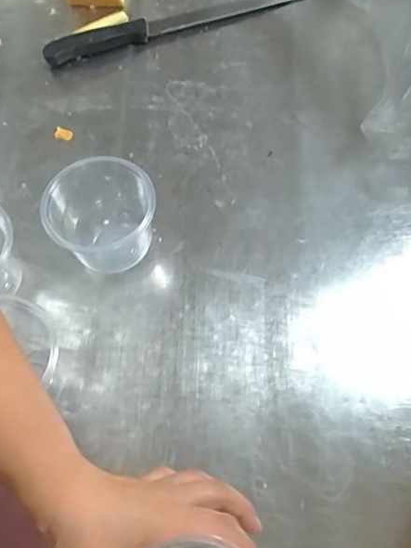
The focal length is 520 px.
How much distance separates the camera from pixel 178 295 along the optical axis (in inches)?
19.33

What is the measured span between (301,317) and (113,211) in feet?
0.665

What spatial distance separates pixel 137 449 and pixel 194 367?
79 mm

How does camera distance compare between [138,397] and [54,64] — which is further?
[54,64]

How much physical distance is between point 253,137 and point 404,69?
6.61 inches

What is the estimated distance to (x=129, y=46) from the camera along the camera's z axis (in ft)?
2.048

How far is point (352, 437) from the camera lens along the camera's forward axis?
43.1 cm

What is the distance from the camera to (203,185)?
539 mm

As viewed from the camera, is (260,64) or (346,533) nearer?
(346,533)

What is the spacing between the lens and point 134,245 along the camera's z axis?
51.5 centimetres

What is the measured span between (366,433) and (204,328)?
16.2cm

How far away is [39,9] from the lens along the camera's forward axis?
0.658m

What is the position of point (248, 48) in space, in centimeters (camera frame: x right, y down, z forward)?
(5.2, -27.5, 61.6)

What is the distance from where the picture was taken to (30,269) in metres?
0.511

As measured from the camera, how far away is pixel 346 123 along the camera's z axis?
54.0cm

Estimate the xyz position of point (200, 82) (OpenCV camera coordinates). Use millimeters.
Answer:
(-6, -226, 601)

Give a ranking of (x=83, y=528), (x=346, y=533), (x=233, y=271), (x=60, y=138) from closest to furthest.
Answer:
1. (x=83, y=528)
2. (x=346, y=533)
3. (x=233, y=271)
4. (x=60, y=138)

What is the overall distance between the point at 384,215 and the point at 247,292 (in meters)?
0.160

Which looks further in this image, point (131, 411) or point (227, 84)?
point (227, 84)

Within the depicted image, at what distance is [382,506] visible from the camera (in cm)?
40.9

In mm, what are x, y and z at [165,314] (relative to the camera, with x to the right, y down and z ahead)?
(-36, 36, 484)

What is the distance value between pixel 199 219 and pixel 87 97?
0.694 feet

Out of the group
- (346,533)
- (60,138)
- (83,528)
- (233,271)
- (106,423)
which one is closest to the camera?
(83,528)
